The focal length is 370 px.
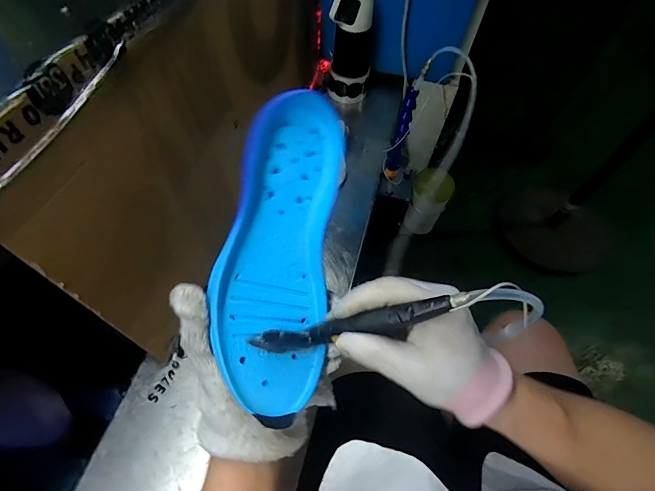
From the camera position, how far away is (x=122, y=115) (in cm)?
30.8

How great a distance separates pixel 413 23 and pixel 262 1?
321mm

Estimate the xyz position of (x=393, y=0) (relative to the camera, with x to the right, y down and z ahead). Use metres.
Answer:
(0.121, -0.452, 0.677)

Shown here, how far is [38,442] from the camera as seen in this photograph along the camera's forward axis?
44.5 centimetres

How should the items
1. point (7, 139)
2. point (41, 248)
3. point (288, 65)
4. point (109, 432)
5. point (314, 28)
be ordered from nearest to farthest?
point (7, 139), point (41, 248), point (109, 432), point (288, 65), point (314, 28)

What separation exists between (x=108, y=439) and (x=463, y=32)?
33.11 inches

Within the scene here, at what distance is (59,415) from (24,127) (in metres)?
0.396

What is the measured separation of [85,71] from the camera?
0.269 m

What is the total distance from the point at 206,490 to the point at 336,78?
0.700 m

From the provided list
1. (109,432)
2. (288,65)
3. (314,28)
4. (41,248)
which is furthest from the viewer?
(314,28)

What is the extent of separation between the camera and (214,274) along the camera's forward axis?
0.917 feet

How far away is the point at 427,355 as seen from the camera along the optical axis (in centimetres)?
23.7

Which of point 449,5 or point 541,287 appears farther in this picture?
point 541,287

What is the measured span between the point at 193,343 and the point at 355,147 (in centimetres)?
53.2

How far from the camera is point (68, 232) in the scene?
0.948ft

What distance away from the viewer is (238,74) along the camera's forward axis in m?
0.492

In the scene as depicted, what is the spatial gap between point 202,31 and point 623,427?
1.761 feet

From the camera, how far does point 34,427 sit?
44.6cm

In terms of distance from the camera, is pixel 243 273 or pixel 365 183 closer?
pixel 243 273

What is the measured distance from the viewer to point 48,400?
47.4 cm

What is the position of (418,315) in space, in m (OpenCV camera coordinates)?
(0.056, 0.043, 0.224)

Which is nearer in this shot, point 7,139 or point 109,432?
point 7,139

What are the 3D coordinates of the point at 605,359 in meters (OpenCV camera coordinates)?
(0.942, 0.386, 1.242)
